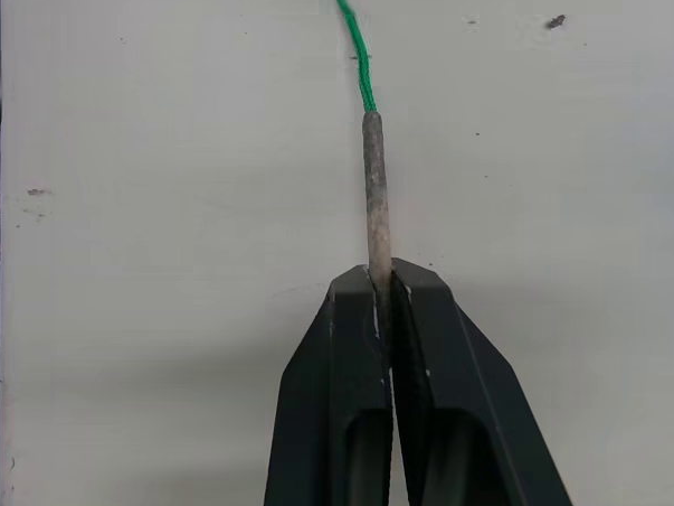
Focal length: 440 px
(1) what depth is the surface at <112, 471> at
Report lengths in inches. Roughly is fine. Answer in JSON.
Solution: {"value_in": 4}
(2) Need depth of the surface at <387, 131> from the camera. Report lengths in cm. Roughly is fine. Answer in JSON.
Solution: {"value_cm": 12}
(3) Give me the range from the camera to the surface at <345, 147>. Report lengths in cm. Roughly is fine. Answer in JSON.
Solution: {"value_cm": 12}
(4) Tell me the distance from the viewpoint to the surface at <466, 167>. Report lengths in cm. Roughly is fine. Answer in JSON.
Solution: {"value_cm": 12}
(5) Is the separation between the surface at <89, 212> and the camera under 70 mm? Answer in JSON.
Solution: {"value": false}
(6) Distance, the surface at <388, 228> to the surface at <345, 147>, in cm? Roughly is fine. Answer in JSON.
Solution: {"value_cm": 3}
